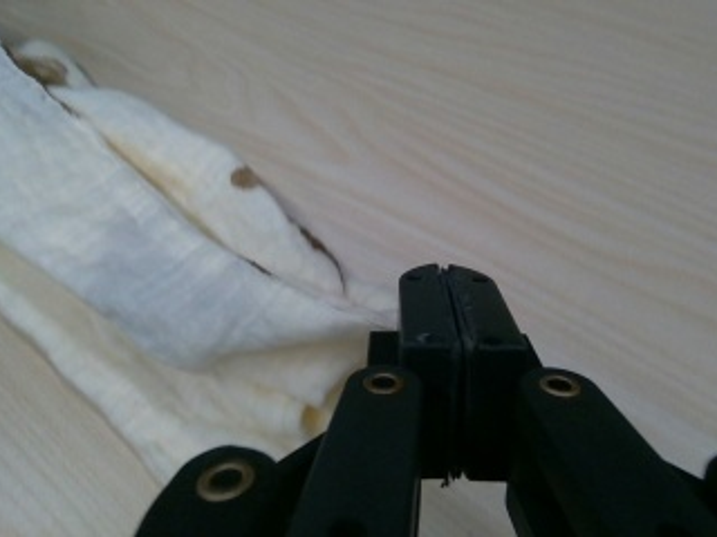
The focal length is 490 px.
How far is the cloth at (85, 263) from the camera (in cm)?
17.4
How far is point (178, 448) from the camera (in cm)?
13.5
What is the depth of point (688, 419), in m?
0.151
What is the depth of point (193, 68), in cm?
25.9
